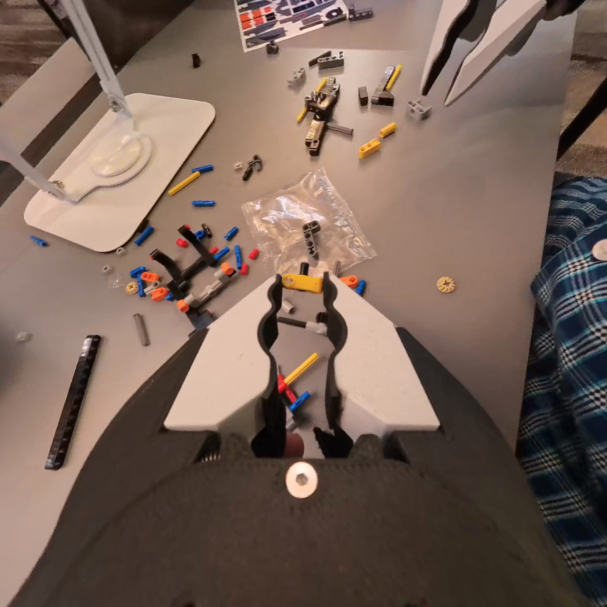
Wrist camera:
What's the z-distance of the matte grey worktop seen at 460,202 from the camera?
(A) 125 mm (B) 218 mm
B
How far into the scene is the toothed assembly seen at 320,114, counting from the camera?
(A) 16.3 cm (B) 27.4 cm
B
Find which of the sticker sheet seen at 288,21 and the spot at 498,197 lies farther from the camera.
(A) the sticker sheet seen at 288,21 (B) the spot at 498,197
A
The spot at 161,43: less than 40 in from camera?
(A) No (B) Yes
B
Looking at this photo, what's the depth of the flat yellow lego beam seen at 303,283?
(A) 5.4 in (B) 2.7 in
A
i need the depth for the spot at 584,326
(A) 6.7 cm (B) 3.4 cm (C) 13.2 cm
C
